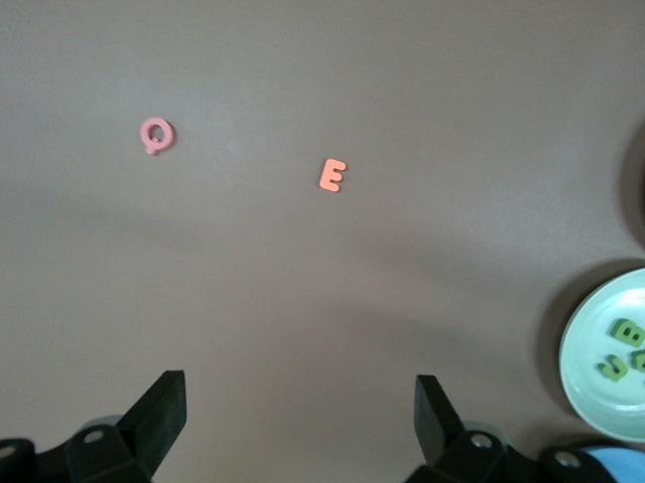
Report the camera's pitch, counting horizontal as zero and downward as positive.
82°

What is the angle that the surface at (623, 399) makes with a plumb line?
87°

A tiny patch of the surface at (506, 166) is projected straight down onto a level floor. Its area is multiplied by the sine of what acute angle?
90°

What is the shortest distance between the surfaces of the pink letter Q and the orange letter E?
16 centimetres

